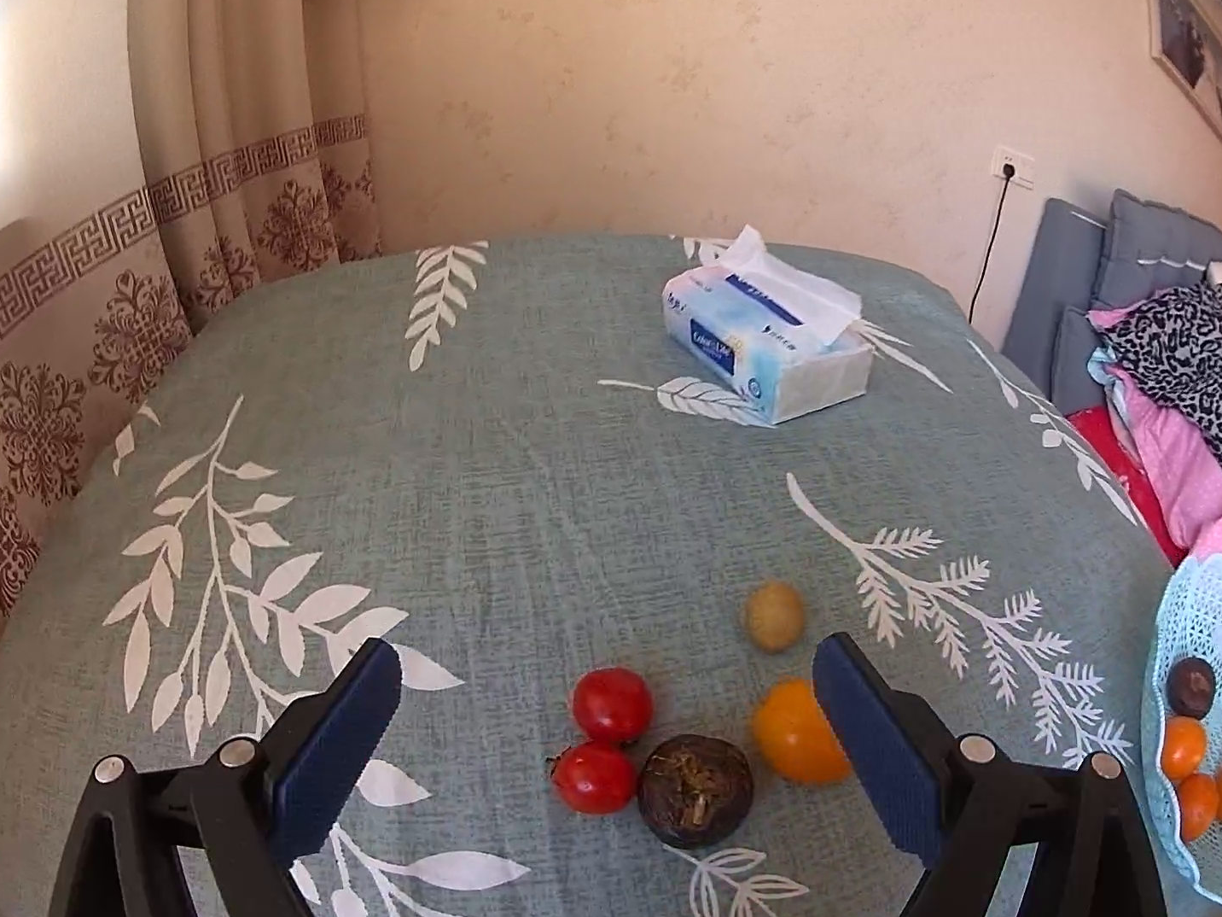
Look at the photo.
the small tan fruit near (775, 612) est. width (centimeters) ... 3
measured distance the tissue box near (747, 338) to the dark round fruit near (695, 793) (centimeters) ... 24
true distance the red round fruit near (613, 709) to the small tan fruit near (775, 612) (centimeters) ... 7
